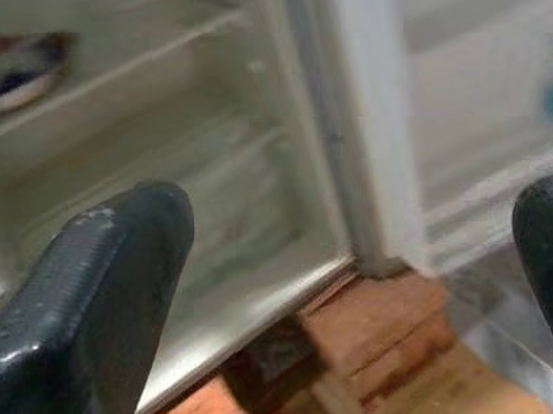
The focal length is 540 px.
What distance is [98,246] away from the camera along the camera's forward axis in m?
0.071

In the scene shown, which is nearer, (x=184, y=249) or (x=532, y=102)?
(x=184, y=249)

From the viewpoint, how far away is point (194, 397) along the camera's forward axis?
815mm

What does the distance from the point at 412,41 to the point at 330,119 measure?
14.3cm

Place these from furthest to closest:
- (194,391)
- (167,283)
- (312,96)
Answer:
(194,391) > (312,96) > (167,283)

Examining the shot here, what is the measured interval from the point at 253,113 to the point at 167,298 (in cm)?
74.1

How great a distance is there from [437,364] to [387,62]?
62.3cm

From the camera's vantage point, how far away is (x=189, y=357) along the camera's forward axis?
0.823 metres

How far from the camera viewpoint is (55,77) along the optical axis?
0.606 m

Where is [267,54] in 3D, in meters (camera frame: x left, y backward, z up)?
(0.010, -0.639, 0.184)

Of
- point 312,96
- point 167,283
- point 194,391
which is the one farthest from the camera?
point 194,391

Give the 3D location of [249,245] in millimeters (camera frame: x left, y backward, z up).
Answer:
(42, -863, -61)

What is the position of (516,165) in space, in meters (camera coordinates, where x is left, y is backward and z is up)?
(-0.325, -0.697, 0.056)

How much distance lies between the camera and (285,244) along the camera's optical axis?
35.62 inches

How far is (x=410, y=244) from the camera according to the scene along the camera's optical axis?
72.6cm

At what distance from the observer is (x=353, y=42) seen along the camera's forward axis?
1.730ft

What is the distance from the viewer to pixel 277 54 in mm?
611

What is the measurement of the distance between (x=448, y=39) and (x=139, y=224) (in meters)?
0.514

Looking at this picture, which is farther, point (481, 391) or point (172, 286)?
point (481, 391)

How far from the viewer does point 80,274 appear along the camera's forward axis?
0.067 meters

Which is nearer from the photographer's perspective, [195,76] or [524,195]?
[524,195]

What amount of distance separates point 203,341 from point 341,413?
28.8 cm

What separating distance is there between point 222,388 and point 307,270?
21.8 cm
